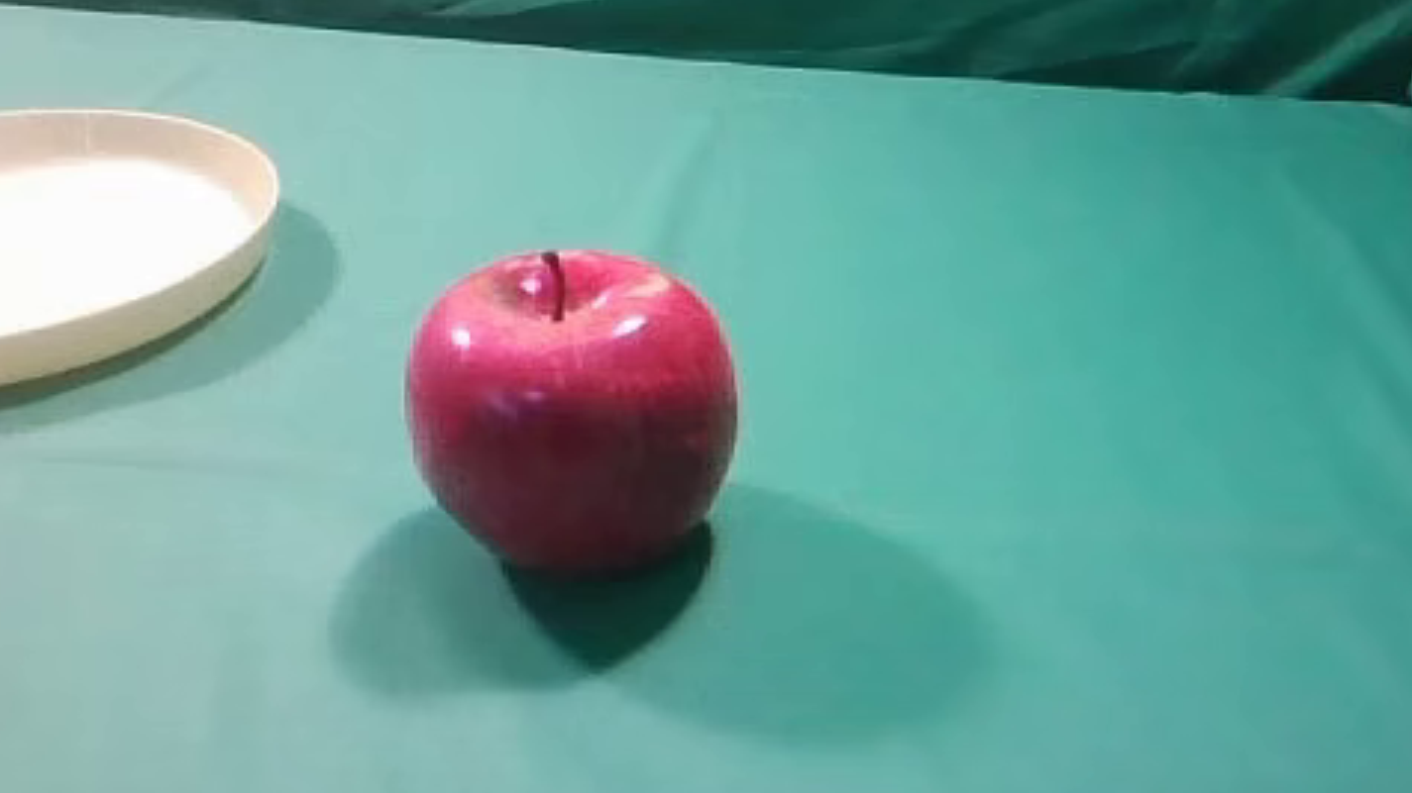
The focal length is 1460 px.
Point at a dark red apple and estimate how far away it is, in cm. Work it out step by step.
Pixel: (572, 372)
Edge pixels: (408, 409), (735, 409)
Size in the image = 735 - 408 = 327 px
Real size ~ 7.6 cm
Distance from the camera = focal length * real size / size in the image = 1460 * 7.6 / 327 = 33.9 cm
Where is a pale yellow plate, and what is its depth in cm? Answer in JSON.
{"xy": [102, 227], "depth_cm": 51.0}
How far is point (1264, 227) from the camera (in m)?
0.555
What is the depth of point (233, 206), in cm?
51.8
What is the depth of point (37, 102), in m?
0.605
